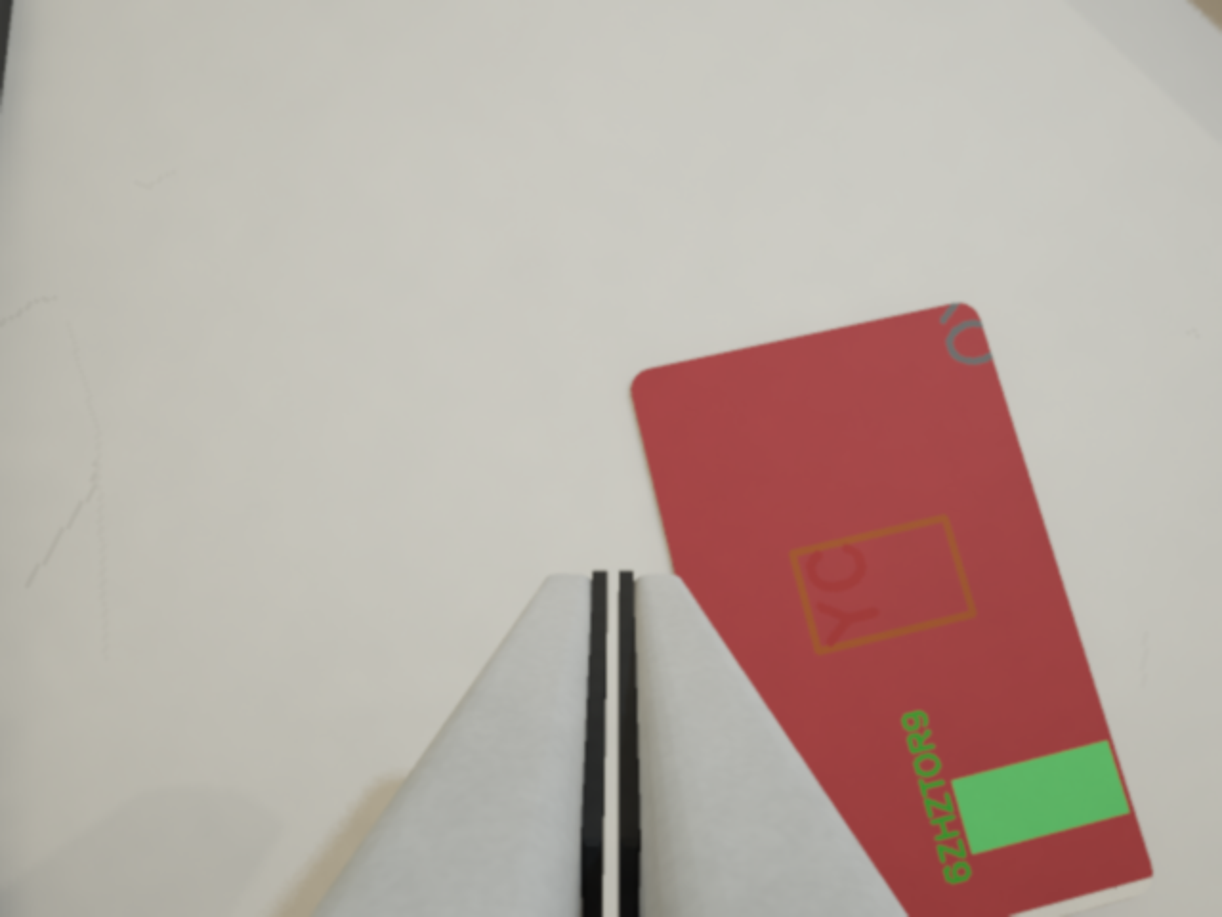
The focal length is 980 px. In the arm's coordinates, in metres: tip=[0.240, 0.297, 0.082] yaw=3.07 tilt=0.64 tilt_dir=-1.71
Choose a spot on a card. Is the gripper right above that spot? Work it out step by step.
Card: at (900, 606)
Going straight down, the gripper lands at: (599, 618)
Offset right in the image ~ 0.042 m
Offset up in the image ~ 0.002 m
Image right, in the arm's axes = (cos(yaw), sin(yaw)) = (cos(3.07), sin(3.07)) = (-0.997, 0.072)
Image up, in the arm's axes = (-sin(yaw), cos(yaw)) = (-0.072, -0.997)
Move = offset right * image right + offset up * image up = 0.042 * (-0.997, 0.072) + 0.002 * (-0.072, -0.997) = (-0.042, 0.001) m
New position = tip + move = (0.240, 0.297) + (-0.042, 0.001) = (0.198, 0.298) m
Distance to move = sqrt((-0.042)**2 + 0.001**2) = 0.042 m
Lined up (within 0.02 m)? 0.042 >= 0.02, so no
